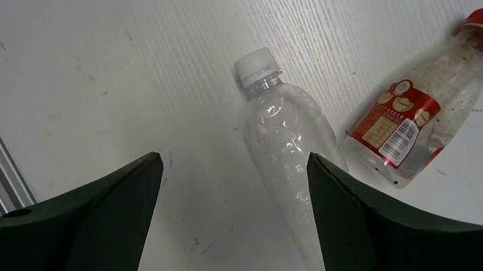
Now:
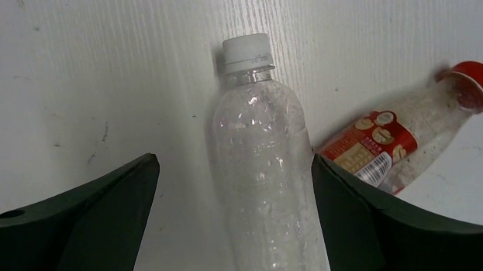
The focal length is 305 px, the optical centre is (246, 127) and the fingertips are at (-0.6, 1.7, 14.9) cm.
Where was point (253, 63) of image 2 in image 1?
[259, 75]
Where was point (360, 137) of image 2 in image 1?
[382, 110]
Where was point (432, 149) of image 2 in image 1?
[460, 104]
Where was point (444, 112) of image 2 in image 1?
[461, 66]
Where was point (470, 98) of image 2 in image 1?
out of view
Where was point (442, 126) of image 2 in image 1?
[462, 80]
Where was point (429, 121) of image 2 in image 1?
[445, 79]
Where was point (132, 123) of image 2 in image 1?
[188, 146]
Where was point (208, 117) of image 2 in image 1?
[243, 127]
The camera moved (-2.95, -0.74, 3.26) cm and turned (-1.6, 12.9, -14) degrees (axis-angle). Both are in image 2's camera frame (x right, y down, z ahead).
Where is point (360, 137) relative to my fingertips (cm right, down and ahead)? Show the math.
Match in image 1: (382, 110)
Lens distortion: small
Corrected for the turn = (382, 110) rotated by (1.6, -12.9, 14) degrees = (308, 126)
Shift in x = 308 - 360 = -52 px
Pixels from centre = 308 - 246 = 62 px
Depth = (focal length * move right - pixels from centre * move ahead) / shift = (305 * (-2.95) - 62 * 3.26) / (-52) = (-899.75 - 202.12) / (-52) = -1101.87 / (-52) = 21.2 cm
Right of the camera = (x - centre x) * depth / focal length = (360 - 246) * 21.2 / 305 = 7.9 cm
Down from the camera = (y - centre y) * depth / focal length = (137 - 127) * 21.2 / 305 = 0.7 cm
Offset = (right, down, depth) - fingertips = (7.9, 0.7, 21.2) - (-0.6, 1.7, 14.9) = (8.5, -1.0, 6.3) cm
Would the fingertips close on that exact spot? no
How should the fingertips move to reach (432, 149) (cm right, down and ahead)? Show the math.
Match in image 1: (460, 104)
Lens distortion: small
Corrected for the turn = (460, 104) rotated by (1.6, -12.9, 14) degrees = (371, 137)
Shift in x = 371 - 432 = -61 px
Pixels from centre = 371 - 246 = 125 px
Depth = (focal length * move right - pixels from centre * move ahead) / shift = (305 * (-2.95) - 125 * 3.26) / (-61) = (-899.75 - 407.5) / (-61) = -1307.25 / (-61) = 21.4 cm
Right of the camera ~ 13.2 cm
Down from the camera ~ 1.6 cm
Offset = (right, down, depth) - fingertips = (13.2, 1.6, 21.4) - (-0.6, 1.7, 14.9) = (13.8, -0.1, 6.5) cm
Would the fingertips close on that exact spot? no
